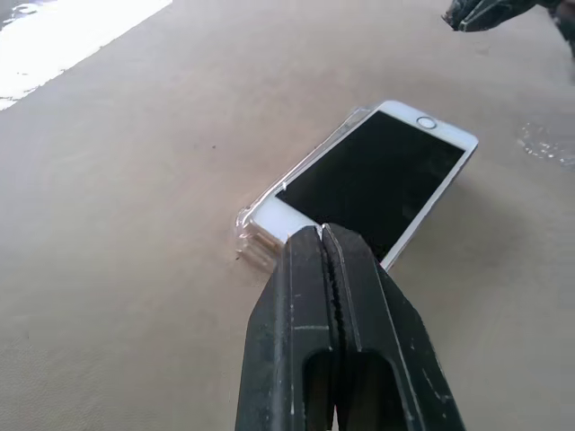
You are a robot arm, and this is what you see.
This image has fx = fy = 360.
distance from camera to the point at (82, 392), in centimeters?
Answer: Approximately 9.4 cm.
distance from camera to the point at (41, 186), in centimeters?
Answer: Approximately 13.3 cm.
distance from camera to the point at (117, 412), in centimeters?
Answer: Approximately 9.2 cm.
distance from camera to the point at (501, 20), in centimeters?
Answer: Approximately 17.5 cm.
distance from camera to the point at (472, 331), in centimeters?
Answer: Approximately 13.0 cm.
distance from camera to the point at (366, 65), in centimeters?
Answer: Approximately 24.1 cm.
